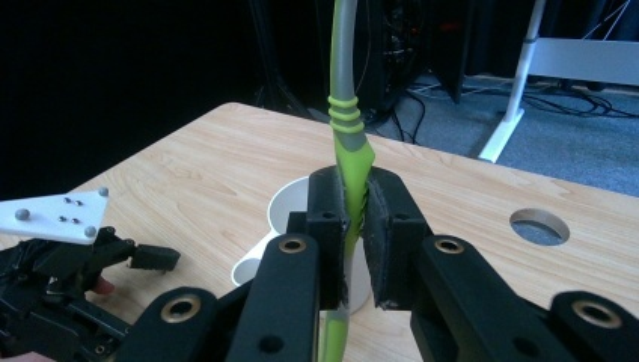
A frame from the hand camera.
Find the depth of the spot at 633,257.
10.9 in
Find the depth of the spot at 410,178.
15.7 in
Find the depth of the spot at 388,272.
3.1 in
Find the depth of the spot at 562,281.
10.6 in
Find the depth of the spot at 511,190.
14.2 in
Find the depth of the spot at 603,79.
49.1 in
